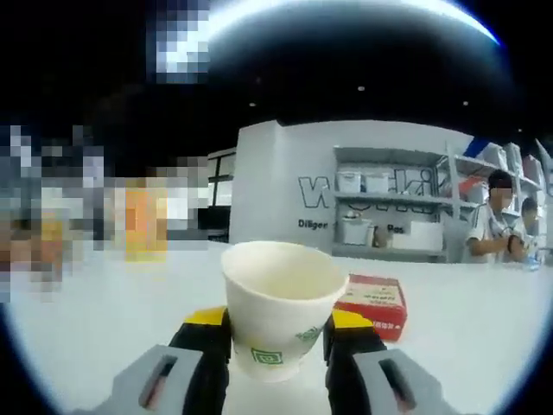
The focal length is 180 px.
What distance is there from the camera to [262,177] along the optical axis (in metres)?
2.799

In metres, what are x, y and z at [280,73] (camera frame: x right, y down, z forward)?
(0.029, -1.906, 1.727)

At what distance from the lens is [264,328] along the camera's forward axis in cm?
6.9

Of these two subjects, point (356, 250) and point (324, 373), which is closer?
point (324, 373)

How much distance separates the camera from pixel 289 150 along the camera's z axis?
2800 millimetres

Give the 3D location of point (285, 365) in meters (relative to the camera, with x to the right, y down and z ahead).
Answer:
(0.004, 0.082, 0.082)

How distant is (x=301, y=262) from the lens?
0.374 ft

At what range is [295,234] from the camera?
2.742 meters

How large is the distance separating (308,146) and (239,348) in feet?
9.662

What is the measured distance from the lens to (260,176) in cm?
281.4

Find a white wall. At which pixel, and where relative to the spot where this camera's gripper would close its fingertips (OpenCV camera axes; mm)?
(285, 186), offset (105, -641, 2691)

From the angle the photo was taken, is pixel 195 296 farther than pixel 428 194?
No

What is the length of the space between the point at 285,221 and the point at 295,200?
36.7 centimetres

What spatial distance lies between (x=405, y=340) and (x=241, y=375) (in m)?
0.213

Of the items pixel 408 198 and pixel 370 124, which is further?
pixel 370 124

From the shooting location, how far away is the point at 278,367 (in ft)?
0.268

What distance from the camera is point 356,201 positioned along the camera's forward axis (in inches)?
93.33

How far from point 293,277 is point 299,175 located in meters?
2.749
